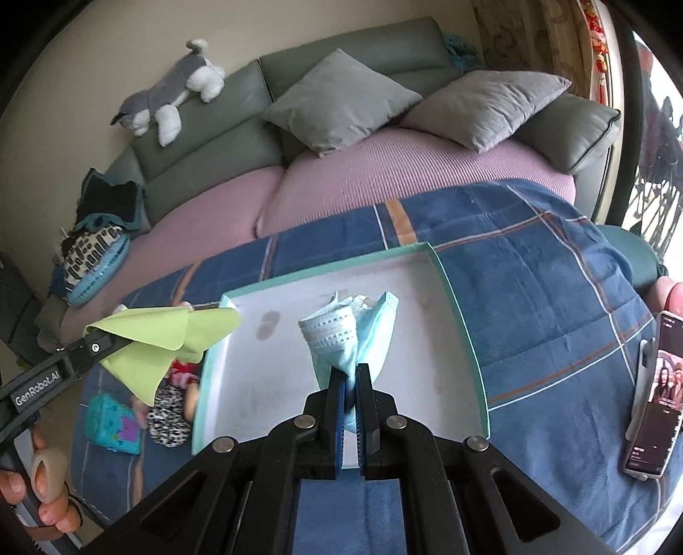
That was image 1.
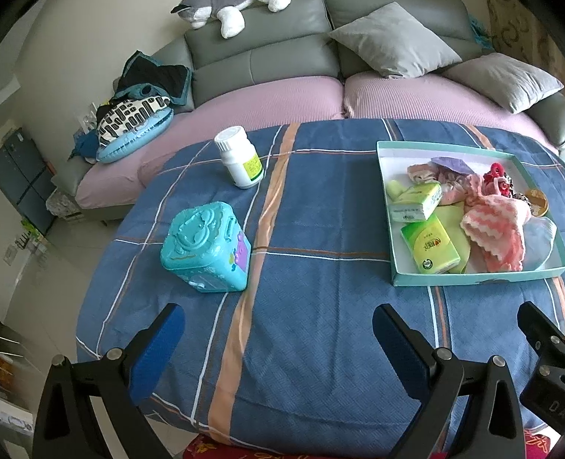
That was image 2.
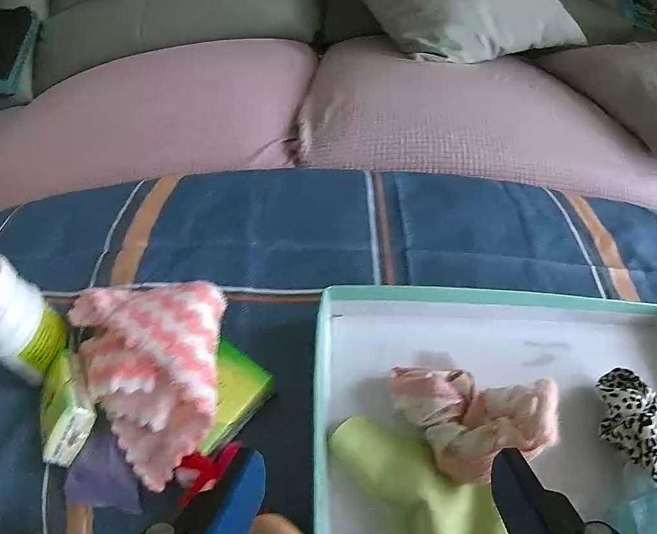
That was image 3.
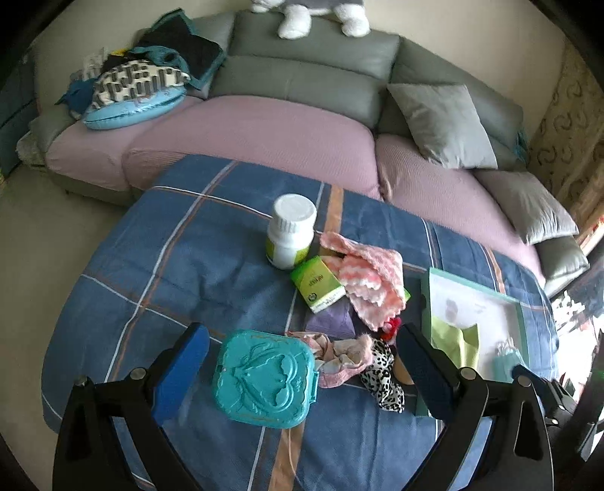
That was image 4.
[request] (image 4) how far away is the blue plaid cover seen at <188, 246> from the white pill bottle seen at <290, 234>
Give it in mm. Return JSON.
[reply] {"value_mm": 158}
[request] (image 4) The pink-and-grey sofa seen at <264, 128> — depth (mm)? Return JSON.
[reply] {"value_mm": 580}
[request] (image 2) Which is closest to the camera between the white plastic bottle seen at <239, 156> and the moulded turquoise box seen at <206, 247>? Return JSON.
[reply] {"value": "moulded turquoise box"}
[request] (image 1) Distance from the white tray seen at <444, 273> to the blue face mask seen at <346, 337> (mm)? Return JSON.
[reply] {"value_mm": 191}
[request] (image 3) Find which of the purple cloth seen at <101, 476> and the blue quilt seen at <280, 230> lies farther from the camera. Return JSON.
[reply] {"value": "blue quilt"}
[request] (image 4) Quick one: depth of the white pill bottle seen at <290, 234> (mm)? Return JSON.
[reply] {"value_mm": 269}
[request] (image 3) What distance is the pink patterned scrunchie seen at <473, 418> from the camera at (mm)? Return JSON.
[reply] {"value_mm": 191}
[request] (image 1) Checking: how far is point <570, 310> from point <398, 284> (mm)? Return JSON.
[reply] {"value_mm": 209}
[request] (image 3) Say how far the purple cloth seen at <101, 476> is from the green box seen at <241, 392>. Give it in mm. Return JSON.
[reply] {"value_mm": 103}
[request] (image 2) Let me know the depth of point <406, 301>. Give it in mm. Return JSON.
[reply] {"value_mm": 197}
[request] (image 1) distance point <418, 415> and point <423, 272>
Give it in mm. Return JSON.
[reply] {"value_mm": 170}
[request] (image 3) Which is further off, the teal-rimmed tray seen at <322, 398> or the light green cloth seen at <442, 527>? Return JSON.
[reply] {"value": "teal-rimmed tray"}
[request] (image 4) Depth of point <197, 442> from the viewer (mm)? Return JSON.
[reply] {"value_mm": 172}
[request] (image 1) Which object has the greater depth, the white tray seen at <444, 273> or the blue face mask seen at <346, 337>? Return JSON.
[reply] {"value": "white tray"}
